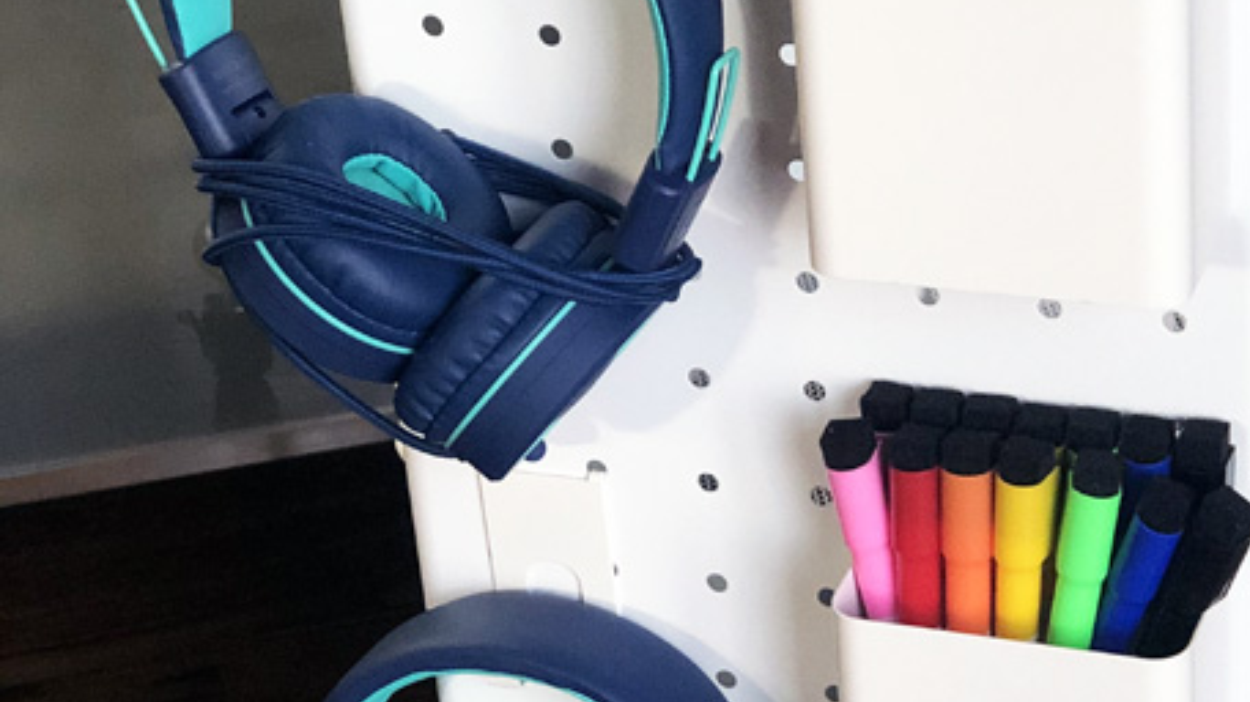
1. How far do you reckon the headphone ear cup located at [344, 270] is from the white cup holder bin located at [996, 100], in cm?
15.0 cm
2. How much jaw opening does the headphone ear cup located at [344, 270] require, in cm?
5.9 cm
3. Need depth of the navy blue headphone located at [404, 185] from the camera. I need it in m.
0.991 m
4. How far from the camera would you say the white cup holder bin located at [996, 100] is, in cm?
91.2 cm
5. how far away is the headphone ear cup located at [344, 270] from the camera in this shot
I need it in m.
0.956 m
